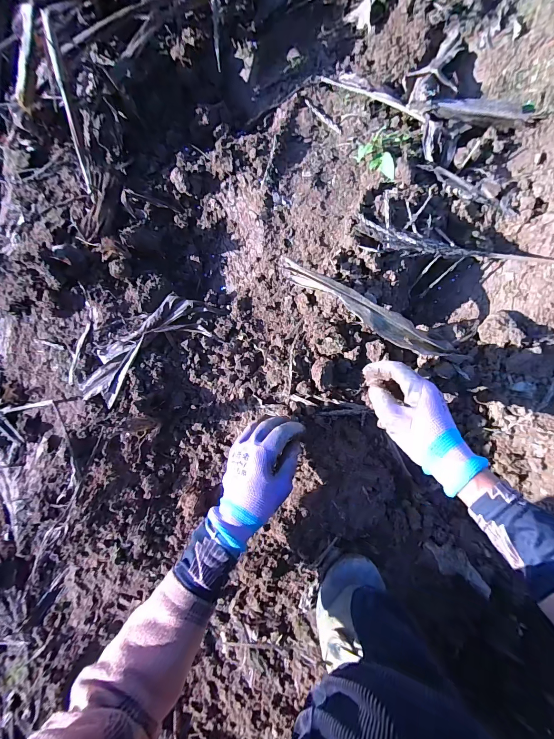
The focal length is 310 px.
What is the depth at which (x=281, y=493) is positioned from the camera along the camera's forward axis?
361mm

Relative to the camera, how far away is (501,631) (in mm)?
439

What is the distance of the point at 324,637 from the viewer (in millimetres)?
418

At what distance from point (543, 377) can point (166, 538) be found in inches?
23.75

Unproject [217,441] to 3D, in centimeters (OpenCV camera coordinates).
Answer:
(-9.6, 11.6, 50.4)

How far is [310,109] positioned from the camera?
1.723 ft

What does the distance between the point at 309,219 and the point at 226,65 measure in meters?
0.34

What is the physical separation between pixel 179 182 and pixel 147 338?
0.841 ft

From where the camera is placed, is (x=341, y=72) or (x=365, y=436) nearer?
(x=365, y=436)

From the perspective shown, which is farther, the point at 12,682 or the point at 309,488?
the point at 12,682

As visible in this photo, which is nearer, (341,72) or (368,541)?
(368,541)

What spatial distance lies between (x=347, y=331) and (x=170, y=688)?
0.45 m

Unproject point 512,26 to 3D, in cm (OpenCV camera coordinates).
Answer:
(37.7, -54.9, 50.0)

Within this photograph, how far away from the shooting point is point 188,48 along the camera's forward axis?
520 mm

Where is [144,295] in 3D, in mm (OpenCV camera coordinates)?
(-213, -120, 505)

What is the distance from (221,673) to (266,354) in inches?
19.29

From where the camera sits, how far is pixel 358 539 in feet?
1.45

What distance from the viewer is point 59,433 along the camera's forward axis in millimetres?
513

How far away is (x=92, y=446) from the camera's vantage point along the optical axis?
481 millimetres

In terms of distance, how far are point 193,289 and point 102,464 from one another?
323 millimetres

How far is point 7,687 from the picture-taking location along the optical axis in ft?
1.68
